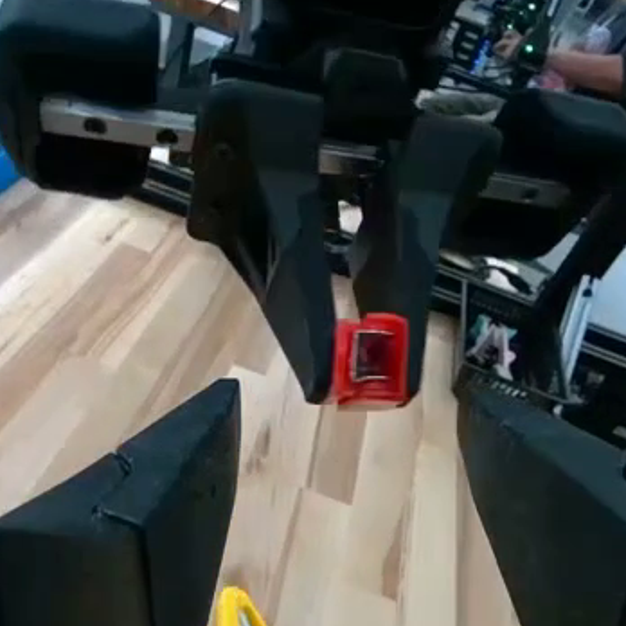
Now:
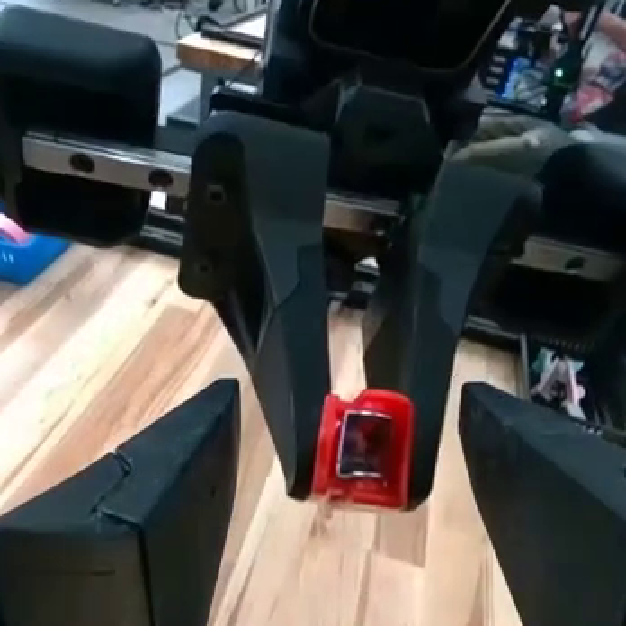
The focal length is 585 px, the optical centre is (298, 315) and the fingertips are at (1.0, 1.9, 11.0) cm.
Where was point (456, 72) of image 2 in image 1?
[425, 30]
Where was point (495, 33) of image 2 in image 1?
out of view
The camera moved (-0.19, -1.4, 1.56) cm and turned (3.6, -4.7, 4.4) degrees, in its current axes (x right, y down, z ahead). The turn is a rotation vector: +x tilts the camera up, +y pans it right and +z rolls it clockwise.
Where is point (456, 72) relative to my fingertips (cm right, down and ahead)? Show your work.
Match in image 1: (425, 30)
Lens distortion: too large to triangulate
Depth by eye: about 15.8 cm
Right of the camera = (x - centre x) * depth / focal length = (456 - 298) * 15.8 / 585 = 4.3 cm
Down from the camera = (y - centre y) * depth / focal length = (72 - 315) * 15.8 / 585 = -6.6 cm
Offset = (right, down, depth) - fingertips = (4.3, -6.6, 15.8) - (1.0, 1.9, 11.0) = (3.3, -8.5, 4.8) cm
Would closing now pinch that exact spot? no
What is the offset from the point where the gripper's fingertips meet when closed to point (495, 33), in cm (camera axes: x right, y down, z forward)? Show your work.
Match in image 1: out of view, so can't triangulate
Depth by eye: about 14.8 cm
Right of the camera = (x - centre x) * depth / focal length = (495 - 298) * 14.8 / 585 = 5.0 cm
Down from the camera = (y - centre y) * depth / focal length = (33 - 315) * 14.8 / 585 = -7.1 cm
Offset = (right, down, depth) - fingertips = (5.0, -7.1, 14.8) - (1.0, 1.9, 11.0) = (4.0, -9.0, 3.8) cm
Would closing now pinch that exact spot? no
